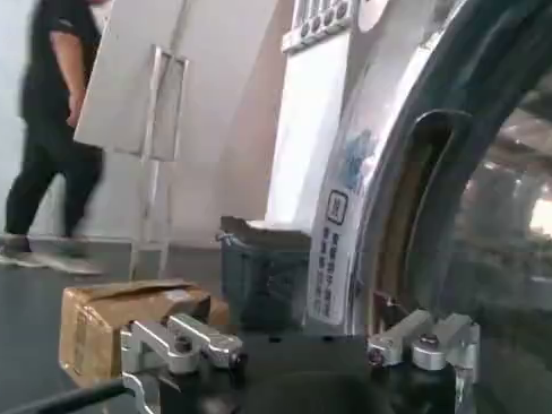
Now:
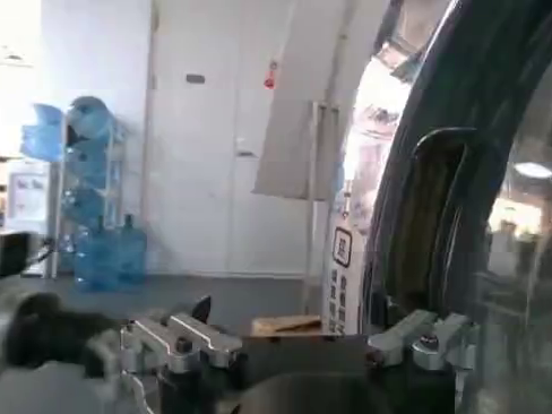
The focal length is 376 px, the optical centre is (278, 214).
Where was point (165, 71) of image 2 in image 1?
out of view
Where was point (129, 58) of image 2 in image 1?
out of view
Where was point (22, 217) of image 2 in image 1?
out of view
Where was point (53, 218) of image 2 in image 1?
out of view
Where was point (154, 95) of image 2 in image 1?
out of view
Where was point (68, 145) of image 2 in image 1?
out of view
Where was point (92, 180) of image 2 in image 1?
out of view
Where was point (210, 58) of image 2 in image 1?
out of view
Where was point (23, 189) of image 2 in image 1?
out of view
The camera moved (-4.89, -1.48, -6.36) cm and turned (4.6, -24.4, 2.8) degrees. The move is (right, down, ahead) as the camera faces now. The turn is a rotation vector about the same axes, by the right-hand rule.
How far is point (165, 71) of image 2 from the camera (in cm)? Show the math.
Match in image 1: out of view, so can't triangulate
Depth by eye ≈ 328.5 cm
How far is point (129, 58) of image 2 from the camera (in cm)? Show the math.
Match in image 1: out of view, so can't triangulate
Depth by eye ≈ 322.0 cm
